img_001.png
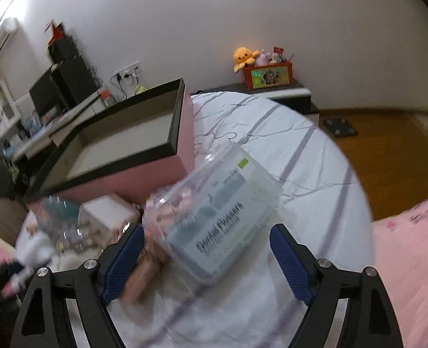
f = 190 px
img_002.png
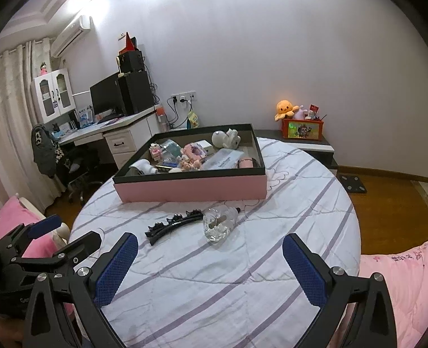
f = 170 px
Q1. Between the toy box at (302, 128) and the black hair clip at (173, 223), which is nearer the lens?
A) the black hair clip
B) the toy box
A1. A)

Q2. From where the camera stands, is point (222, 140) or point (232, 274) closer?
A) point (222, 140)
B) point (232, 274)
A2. B)

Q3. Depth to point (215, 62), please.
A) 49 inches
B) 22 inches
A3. A)

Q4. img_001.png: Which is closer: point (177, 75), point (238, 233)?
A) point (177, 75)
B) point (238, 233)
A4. B)

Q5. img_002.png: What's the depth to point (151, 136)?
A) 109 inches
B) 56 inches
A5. B)

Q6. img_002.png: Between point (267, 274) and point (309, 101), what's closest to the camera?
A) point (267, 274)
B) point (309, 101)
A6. A)

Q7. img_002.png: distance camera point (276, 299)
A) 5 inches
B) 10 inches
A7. A)

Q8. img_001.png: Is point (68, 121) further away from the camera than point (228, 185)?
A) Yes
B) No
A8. A)

